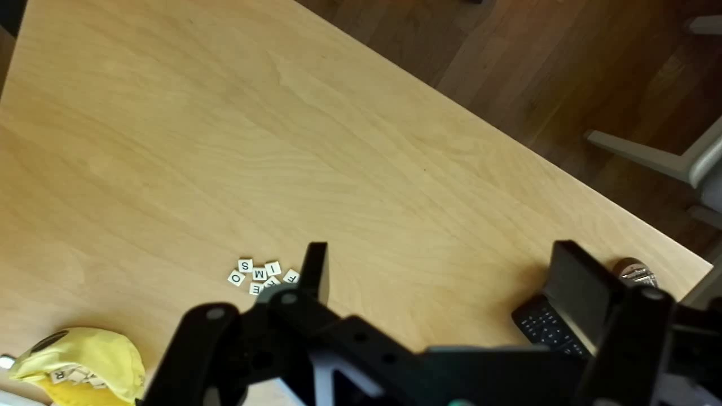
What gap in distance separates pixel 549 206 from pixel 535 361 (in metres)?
0.485

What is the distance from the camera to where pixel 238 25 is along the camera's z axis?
0.483 meters

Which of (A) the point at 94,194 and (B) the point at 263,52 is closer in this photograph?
(B) the point at 263,52

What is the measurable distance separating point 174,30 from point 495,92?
1.032 metres

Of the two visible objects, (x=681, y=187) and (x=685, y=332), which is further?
(x=681, y=187)

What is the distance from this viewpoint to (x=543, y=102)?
1.295 m

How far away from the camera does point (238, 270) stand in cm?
58.0

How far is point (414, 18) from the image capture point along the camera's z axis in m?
1.233

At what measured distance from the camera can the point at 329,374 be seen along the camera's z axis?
9.5 centimetres

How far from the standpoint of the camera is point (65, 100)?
1.705ft

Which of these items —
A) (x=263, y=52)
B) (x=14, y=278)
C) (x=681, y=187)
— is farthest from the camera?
(x=681, y=187)

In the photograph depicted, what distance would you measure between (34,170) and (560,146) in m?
1.337

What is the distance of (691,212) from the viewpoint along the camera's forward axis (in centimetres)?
138.1

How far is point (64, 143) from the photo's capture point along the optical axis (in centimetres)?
53.7

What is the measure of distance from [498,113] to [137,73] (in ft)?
3.529

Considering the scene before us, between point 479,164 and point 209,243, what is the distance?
37.6 cm

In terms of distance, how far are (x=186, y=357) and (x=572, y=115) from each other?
4.700 ft

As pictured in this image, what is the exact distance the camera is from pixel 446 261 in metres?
0.564

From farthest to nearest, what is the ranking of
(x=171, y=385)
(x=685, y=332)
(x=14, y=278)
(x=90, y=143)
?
(x=14, y=278) → (x=90, y=143) → (x=685, y=332) → (x=171, y=385)

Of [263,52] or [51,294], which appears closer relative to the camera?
[263,52]

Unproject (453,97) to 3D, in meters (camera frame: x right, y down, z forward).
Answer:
(0.281, -0.341, 1.301)

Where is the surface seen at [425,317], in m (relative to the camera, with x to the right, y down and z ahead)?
(0.089, 0.160, 0.594)

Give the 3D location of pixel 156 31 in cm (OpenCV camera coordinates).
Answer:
(-24.4, -20.6, 48.9)
